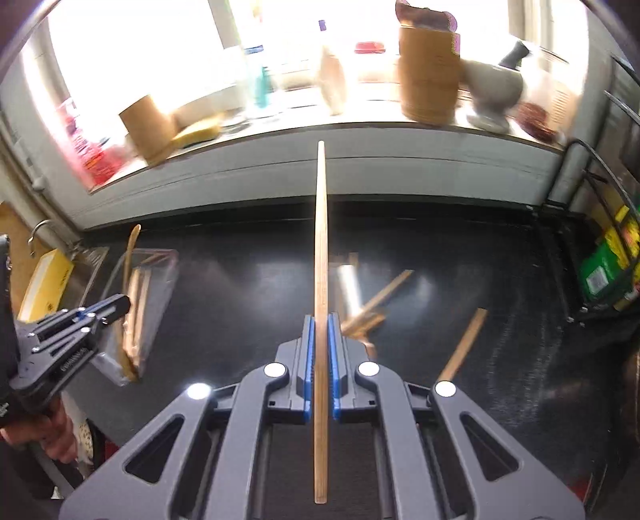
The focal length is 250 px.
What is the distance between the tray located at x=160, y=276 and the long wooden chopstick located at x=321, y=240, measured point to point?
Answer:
446 mm
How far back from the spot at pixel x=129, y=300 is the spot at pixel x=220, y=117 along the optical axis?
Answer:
171 mm
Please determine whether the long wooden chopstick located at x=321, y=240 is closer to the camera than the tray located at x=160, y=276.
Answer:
Yep
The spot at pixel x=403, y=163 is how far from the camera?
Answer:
339 mm
